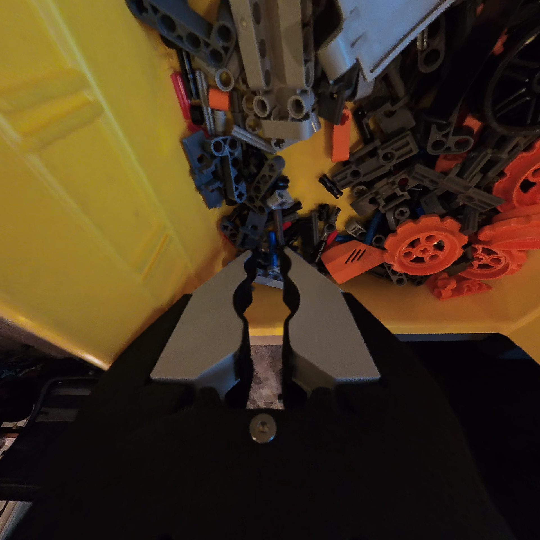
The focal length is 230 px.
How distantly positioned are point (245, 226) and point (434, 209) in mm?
103

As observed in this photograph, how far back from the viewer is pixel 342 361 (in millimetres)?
68

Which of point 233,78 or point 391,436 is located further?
point 233,78

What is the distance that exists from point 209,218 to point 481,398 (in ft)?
1.137

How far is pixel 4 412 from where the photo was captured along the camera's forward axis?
74.43 inches

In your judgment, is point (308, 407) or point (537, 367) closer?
point (308, 407)

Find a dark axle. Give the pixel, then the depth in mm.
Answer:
(278, 226), 138 mm

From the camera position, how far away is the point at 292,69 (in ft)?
0.246

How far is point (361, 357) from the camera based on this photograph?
69 millimetres

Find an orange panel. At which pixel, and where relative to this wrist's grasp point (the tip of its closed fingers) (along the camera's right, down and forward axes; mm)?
(349,260), offset (53, 8, -4)

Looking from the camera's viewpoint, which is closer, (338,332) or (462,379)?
(338,332)

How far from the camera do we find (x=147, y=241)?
8.3 centimetres

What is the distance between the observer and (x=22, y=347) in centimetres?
210.9

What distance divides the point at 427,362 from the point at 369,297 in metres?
0.229

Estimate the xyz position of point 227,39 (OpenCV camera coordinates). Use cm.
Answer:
(-1.5, -8.0, 7.9)

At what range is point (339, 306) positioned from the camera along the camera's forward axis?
88 millimetres

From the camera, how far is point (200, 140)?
0.340 ft

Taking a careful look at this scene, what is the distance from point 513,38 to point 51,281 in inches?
5.56

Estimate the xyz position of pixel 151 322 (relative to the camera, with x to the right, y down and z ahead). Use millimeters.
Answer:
(-46, 20, 87)

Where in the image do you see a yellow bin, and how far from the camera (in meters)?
(96, 181), 0.062 meters
